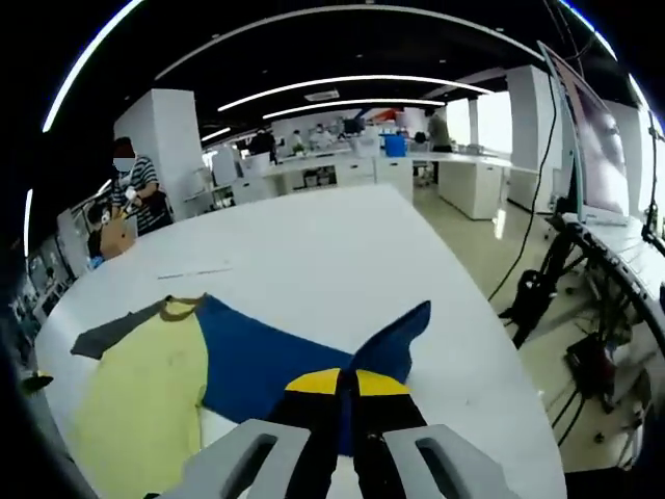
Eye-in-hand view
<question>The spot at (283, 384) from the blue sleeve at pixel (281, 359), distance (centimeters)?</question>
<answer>Roughly 3.7 cm in a straight line.</answer>
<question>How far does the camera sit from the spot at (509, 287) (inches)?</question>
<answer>Its depth is about 54.2 in.</answer>
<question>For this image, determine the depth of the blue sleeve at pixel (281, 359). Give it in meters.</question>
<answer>Somewhere near 0.238 m.</answer>
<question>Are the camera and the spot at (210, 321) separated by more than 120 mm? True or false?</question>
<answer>True</answer>
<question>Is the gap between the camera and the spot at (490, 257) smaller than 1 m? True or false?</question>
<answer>False</answer>
